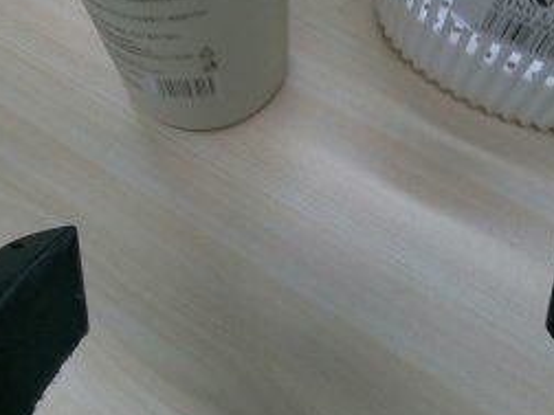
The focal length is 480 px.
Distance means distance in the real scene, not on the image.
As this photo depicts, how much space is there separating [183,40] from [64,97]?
9.3 centimetres

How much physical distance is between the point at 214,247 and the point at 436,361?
9.4 centimetres

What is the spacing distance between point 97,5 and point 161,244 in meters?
0.09

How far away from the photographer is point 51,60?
231mm

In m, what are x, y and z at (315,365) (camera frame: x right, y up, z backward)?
(0.014, -0.058, -0.173)

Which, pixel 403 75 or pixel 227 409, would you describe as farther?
pixel 403 75

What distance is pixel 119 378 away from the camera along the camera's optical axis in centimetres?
17.2

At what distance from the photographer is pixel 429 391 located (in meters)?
0.17

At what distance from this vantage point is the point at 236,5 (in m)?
0.15

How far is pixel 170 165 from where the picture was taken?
0.676 feet

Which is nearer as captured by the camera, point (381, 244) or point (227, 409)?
point (227, 409)

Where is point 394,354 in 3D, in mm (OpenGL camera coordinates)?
(43, -54, -174)

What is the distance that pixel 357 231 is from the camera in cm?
19.3

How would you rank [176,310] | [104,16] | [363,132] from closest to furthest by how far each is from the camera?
[104,16] < [176,310] < [363,132]

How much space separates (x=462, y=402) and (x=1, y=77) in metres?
0.24

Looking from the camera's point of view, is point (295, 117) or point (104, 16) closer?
point (104, 16)

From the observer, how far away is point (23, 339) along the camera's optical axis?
6.9 cm

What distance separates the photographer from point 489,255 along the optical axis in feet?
0.62

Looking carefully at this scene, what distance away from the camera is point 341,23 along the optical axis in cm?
23.6

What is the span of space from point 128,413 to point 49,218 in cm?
8.6

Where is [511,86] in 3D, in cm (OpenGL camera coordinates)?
(9.3, 4.8, -19.1)

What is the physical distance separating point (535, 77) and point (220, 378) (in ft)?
0.53

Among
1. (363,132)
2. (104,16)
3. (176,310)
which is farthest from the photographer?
(363,132)
